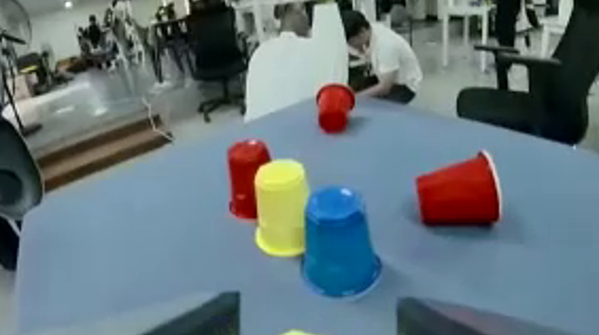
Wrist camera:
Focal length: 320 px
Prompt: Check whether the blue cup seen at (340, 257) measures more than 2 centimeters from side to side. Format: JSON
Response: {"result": true}

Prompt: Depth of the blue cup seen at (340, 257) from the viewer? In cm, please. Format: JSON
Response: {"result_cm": 24.6}

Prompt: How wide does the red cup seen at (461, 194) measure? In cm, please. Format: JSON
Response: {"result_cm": 8.1}

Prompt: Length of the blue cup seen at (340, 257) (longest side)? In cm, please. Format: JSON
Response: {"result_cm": 9.2}

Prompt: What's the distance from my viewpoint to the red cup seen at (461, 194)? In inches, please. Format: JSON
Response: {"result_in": 11.6}

